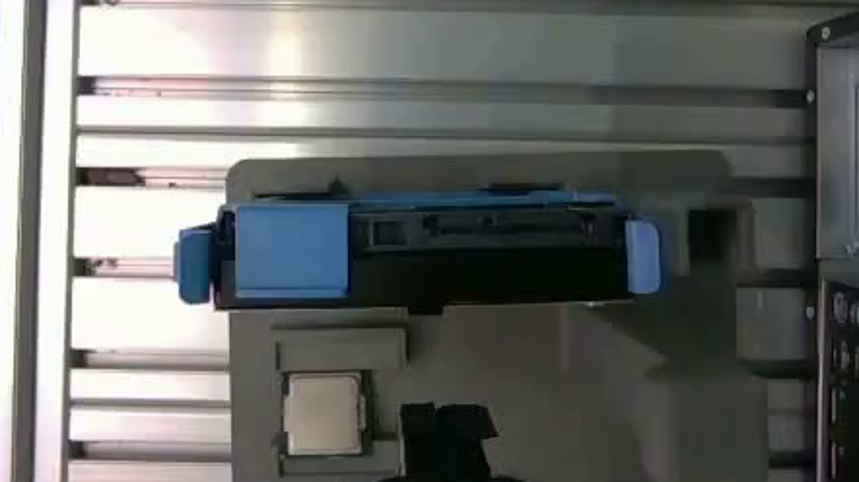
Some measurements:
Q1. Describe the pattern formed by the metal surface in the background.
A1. Parallel horizontal grooves

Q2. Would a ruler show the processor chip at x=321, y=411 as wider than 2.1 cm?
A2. yes

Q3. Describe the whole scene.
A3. A grey fixture sits on a grooved, silvery metal surface, seen from above. A long black part with blue pieces lies across it, and a square silver chip rests in a recess below. Dark gripper fingers show at the bottom edge, and parts of dark-framed equipment are visible on the right.

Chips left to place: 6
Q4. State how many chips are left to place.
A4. 6 chips

